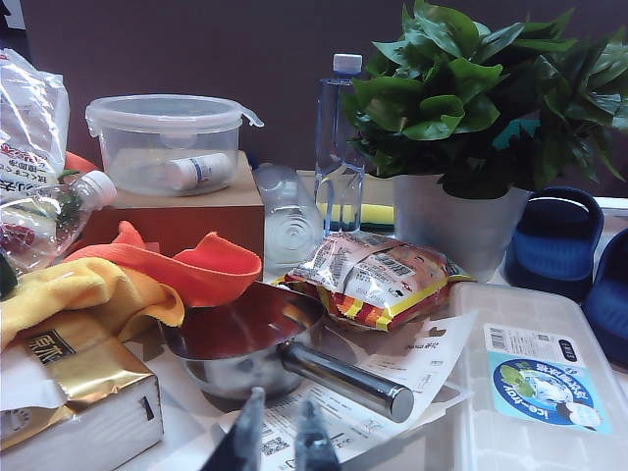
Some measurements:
Please tell me the depth of the orange cloth at column 186, row 271 as seen from the camera.
Answer: Approx. 37.5cm.
Tell me whether the orange cloth at column 186, row 271 is left or right of the end effector.
Answer: Left.
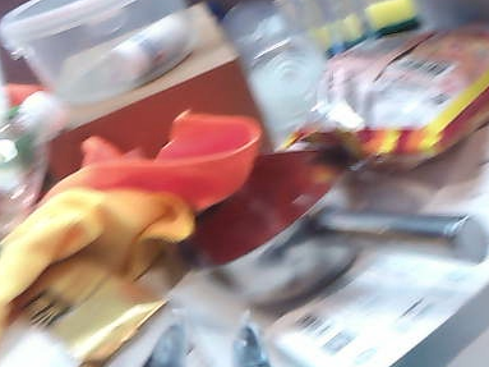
Please tell me the depth of the metal ice scoop at column 295, row 270 as seen from the camera.
Answer: Approx. 30.4cm.
Tell me whether the red bowl at column 198, row 155 is left or right of the end effector.
Answer: Left.
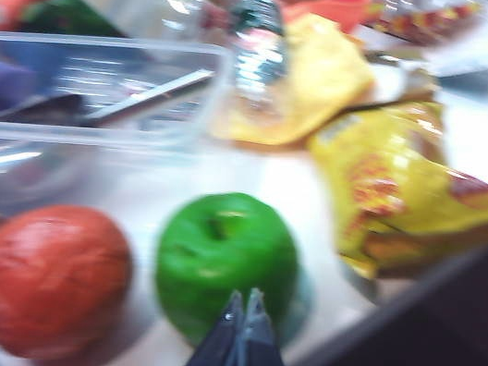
Please tell me the depth of the green apple as seen from the camera.
Answer: Approx. 20.2cm.
Tell me whether the metal ice scoop is left or right of the end effector.
Answer: Left.
